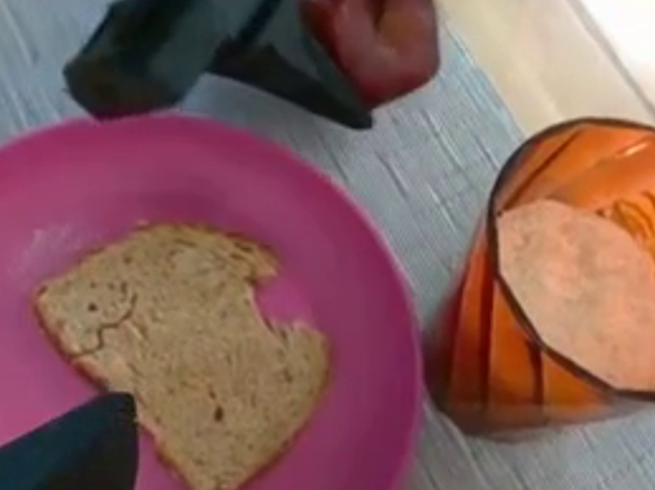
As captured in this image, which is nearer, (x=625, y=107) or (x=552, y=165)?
(x=552, y=165)

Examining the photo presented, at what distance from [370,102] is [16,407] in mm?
170

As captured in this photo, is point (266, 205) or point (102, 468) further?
point (266, 205)

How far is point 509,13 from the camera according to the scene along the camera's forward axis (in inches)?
16.36

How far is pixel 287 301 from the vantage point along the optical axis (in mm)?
320

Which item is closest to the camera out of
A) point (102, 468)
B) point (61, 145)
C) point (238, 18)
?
point (102, 468)

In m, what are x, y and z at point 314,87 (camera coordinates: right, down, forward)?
(-0.004, -0.056, 0.296)

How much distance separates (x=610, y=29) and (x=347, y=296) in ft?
0.70

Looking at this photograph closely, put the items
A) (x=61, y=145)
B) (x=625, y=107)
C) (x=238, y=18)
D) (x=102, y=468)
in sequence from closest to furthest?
(x=102, y=468), (x=238, y=18), (x=61, y=145), (x=625, y=107)

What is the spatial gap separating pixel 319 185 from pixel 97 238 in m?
0.09

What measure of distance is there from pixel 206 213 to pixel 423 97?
4.78 inches

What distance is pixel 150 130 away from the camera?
32.5 centimetres

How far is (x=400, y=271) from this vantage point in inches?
12.28

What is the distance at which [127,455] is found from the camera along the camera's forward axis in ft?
0.33

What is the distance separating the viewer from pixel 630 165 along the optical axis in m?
0.27

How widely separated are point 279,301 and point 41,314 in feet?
0.29

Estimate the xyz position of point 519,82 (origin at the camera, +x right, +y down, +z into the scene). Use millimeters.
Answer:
(93, -78, 398)

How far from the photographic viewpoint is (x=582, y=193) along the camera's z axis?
28.0 cm

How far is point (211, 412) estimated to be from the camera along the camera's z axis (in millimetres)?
295

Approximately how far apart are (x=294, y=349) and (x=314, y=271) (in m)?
0.03

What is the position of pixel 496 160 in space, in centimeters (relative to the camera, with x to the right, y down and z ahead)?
(7.7, -3.8, 37.5)

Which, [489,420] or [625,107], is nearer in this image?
[489,420]

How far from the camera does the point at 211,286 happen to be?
314mm
